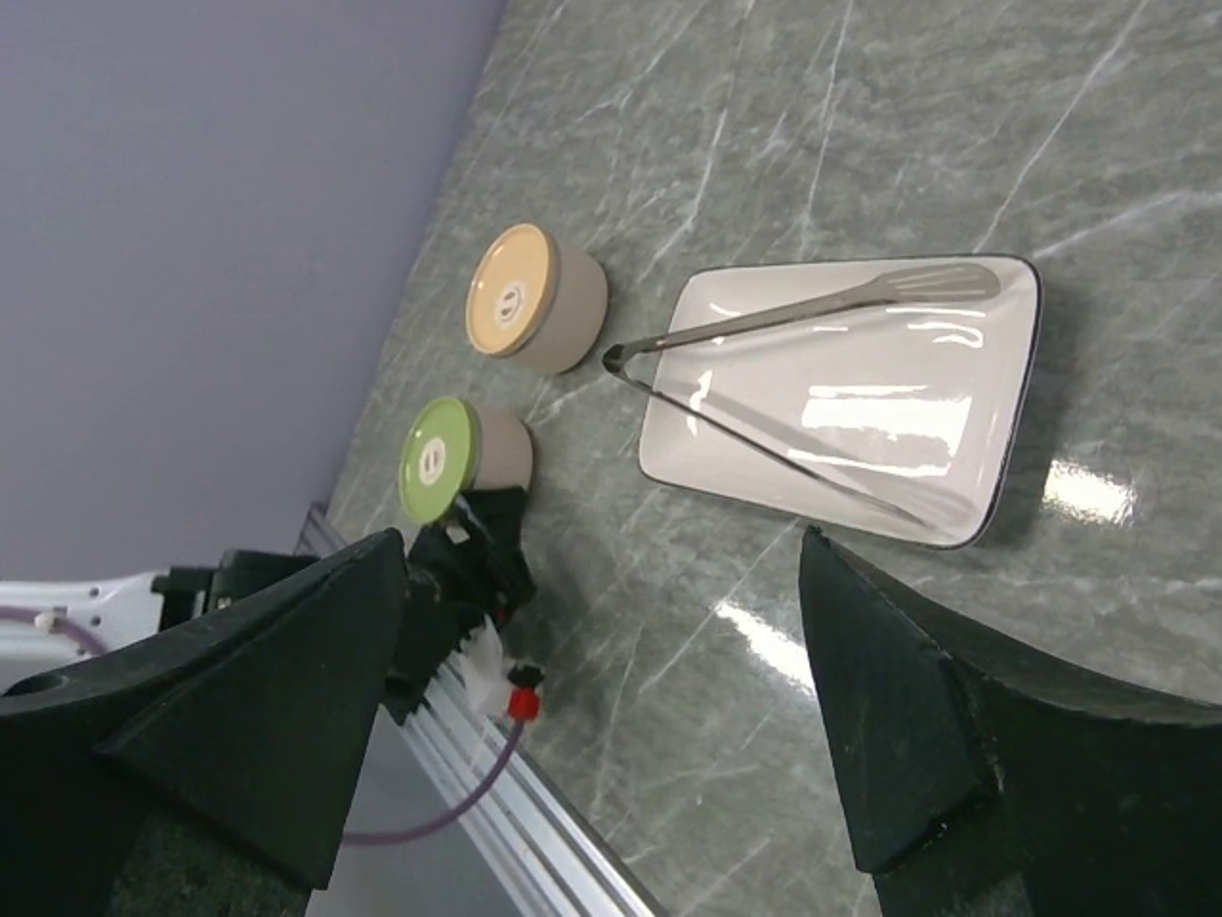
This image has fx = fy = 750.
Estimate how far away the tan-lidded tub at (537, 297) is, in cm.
61.5
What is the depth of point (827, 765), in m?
0.420
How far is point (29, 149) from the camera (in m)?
0.726
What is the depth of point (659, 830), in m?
0.491
